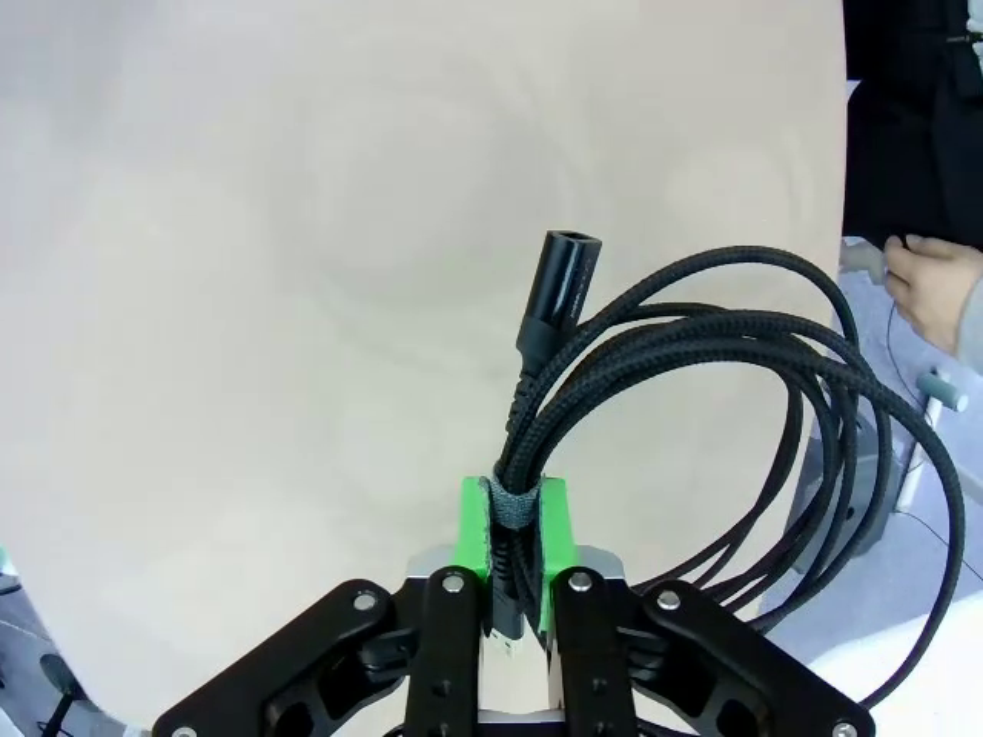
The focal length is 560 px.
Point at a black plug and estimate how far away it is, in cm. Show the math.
Pixel: (553, 290)
Endpoints: (535, 375), (575, 233)
Apparent span = √((575 - 535)² + (375 - 233)²) = 148 px
True span ≈ 3.4 cm
Depth = focal length × true span / apparent span = 560 × 3.4 / 148 = 12.9 cm
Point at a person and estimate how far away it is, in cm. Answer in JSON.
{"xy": [940, 297], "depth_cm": 31.7}
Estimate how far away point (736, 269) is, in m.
0.26
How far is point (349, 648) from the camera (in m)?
0.09
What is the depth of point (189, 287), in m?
0.25
